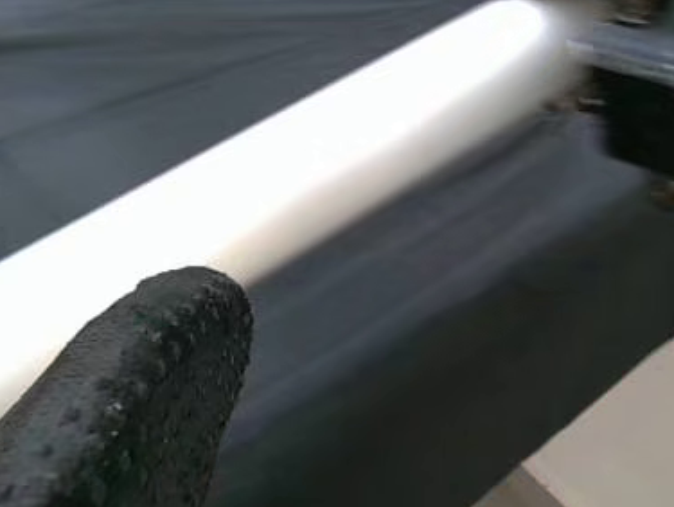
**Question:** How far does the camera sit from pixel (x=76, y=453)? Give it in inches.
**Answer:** 2.5

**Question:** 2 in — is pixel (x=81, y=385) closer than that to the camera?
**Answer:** Nope

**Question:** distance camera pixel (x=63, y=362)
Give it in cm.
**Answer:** 7.4

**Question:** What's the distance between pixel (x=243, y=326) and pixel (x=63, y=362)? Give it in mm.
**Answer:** 30

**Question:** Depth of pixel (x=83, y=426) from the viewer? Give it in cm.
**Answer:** 6.6

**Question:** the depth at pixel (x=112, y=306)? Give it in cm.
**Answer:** 8.4

